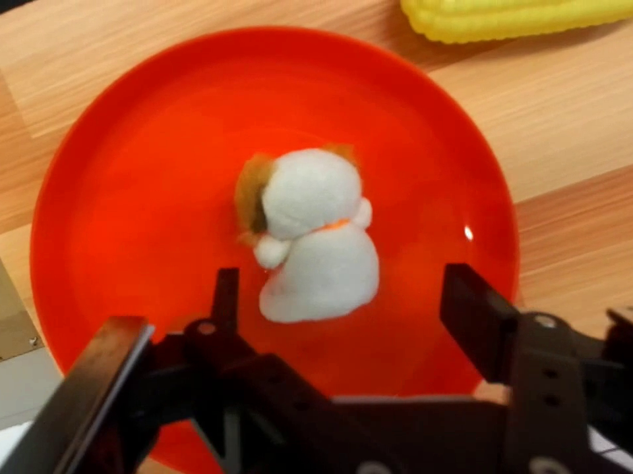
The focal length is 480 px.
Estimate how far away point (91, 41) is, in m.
0.183
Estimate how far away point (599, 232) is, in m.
0.190
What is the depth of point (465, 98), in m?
0.183
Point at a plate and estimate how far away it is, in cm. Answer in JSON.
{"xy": [152, 177], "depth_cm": 19.5}
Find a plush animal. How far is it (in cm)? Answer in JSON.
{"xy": [328, 280], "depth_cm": 17.2}
